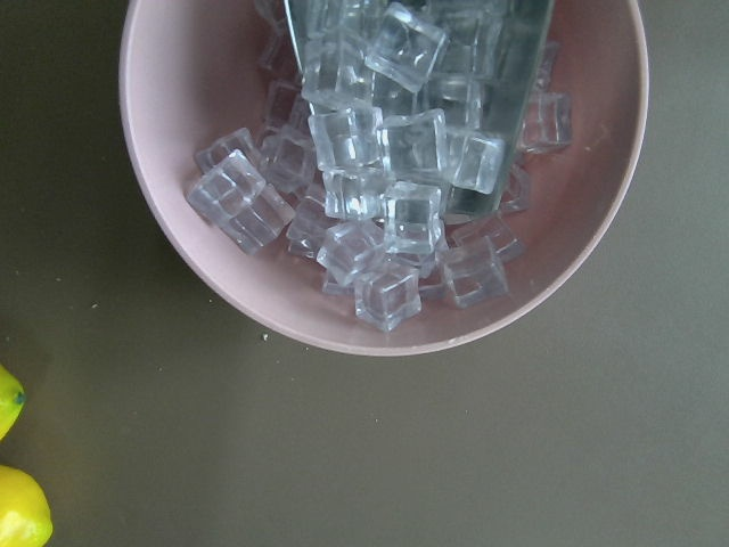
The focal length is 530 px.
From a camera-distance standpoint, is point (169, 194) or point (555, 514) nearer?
point (169, 194)

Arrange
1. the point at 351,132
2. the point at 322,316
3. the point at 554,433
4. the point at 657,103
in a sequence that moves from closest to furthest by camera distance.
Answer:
the point at 351,132
the point at 322,316
the point at 657,103
the point at 554,433

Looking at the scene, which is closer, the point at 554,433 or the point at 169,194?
the point at 169,194

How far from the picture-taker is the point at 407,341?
21.8cm

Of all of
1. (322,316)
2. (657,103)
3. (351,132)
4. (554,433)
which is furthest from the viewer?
(554,433)

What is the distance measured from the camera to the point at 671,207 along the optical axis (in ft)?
1.013

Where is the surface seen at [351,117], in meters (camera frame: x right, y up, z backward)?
(-0.006, 0.061, -0.210)

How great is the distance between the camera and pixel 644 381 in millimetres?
324

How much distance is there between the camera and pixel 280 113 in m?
0.260

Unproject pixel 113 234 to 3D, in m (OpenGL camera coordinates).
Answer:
(-0.143, 0.021, -0.298)

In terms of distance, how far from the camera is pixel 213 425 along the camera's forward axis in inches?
12.44

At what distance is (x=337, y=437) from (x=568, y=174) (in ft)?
0.651

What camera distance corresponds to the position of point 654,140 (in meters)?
0.303

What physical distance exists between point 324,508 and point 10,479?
6.90 inches

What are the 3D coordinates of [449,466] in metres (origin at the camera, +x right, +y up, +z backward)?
(0.052, -0.121, -0.326)

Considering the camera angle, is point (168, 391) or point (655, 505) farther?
point (655, 505)

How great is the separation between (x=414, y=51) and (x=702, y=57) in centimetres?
20.0

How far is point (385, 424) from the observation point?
32.1 cm

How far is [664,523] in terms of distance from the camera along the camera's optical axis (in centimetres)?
33.8

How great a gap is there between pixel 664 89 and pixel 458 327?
0.651ft

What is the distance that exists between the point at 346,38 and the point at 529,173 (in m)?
0.115

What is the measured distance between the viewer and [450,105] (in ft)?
0.690

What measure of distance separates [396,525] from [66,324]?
23.3 centimetres
